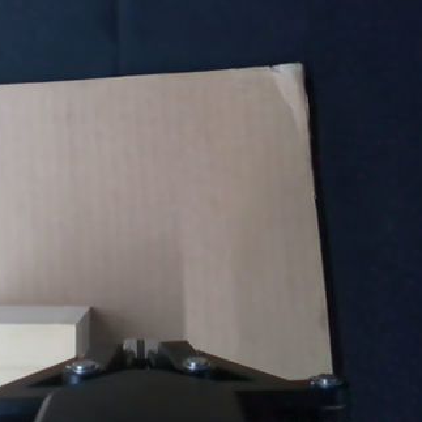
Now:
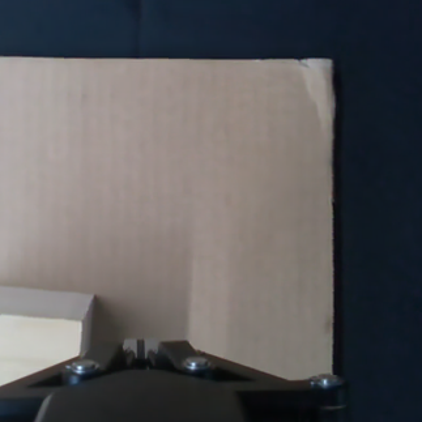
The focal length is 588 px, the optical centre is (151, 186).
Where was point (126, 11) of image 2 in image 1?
[103, 33]
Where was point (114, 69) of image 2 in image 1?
[95, 88]
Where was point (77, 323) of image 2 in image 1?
[72, 326]
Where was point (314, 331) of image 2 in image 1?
[309, 327]
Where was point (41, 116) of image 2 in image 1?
[29, 138]
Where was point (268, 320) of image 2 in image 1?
[263, 319]
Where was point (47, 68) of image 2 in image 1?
[32, 92]
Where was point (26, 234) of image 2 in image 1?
[21, 252]
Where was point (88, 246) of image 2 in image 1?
[81, 259]
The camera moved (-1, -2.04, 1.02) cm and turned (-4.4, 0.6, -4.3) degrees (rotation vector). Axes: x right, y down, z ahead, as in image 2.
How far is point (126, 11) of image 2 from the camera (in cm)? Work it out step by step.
Same point in image 1: (103, 33)
Lens distortion: small
Corrected for the turn = (103, 33) rotated by (4.4, -0.6, 4.3) degrees = (109, -20)
Disparity in y = -20 − 11 = -31 px
Pixels from centre = -20 − 186 = -206 px
Depth = (focal length × move down − pixels from centre × move ahead) / disparity = (588 × (-2.04) − (-206) × 1.02) / (-31) = (-1199.52 − (-210.12)) / (-31) = -989.4 / (-31) = 31.9 cm
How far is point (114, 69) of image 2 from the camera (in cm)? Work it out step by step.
Same point in image 1: (95, 88)
Lens distortion: small
Corrected for the turn = (95, 88) rotated by (4.4, -0.6, 4.3) degrees = (97, 37)
Disparity in y = 37 − 69 = -32 px
Pixels from centre = 37 − 186 = -149 px
Depth = (focal length × move down − pixels from centre × move ahead) / disparity = (588 × (-2.04) − (-149) × 1.02) / (-32) = (-1199.52 − (-151.98)) / (-32) = -1047.54 / (-32) = 32.7 cm
